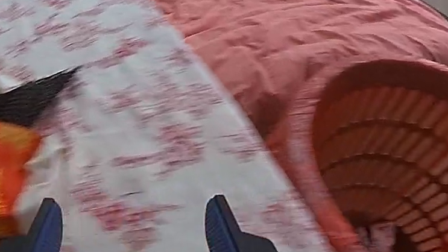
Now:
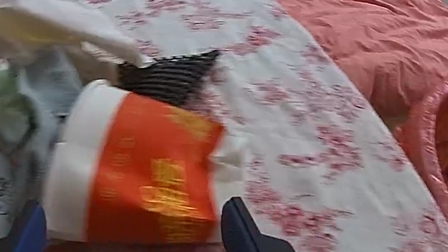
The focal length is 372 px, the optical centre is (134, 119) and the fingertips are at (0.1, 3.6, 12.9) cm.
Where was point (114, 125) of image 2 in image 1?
out of view
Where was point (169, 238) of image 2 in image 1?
out of view
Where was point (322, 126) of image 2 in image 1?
[166, 126]
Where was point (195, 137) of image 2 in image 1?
[16, 148]
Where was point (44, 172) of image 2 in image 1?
out of view
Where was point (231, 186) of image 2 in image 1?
[44, 188]
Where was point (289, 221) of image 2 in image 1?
[111, 217]
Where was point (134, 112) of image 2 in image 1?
out of view
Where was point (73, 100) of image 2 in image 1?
out of view
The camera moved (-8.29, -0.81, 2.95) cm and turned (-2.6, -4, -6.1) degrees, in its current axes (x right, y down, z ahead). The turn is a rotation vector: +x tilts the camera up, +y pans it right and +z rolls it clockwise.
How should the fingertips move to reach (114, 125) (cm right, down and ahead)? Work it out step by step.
Same point in image 1: out of view, so can't triangulate
Estimated depth ≈ 17.0 cm
Right of the camera = (x - centre x) · depth / focal length = (114 - 134) · 17.0 / 372 = -0.9 cm
Down from the camera = (y - centre y) · depth / focal length = (125 - 119) · 17.0 / 372 = 0.3 cm
Offset = (right, down, depth) - fingertips = (-0.9, 0.3, 17.0) - (0.1, 3.6, 12.9) = (-1.0, -3.3, 4.1) cm
If I closed now, would that point be between the fingertips? no
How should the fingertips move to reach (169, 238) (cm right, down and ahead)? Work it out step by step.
Same point in image 1: out of view, so can't triangulate
Estimated depth ≈ 15.0 cm
Right of the camera ≈ 1.5 cm
Down from the camera ≈ 5.0 cm
Offset = (right, down, depth) - fingertips = (1.5, 5.0, 15.0) - (0.1, 3.6, 12.9) = (1.4, 1.4, 2.1) cm
If I closed now, would that point be between the fingertips? no
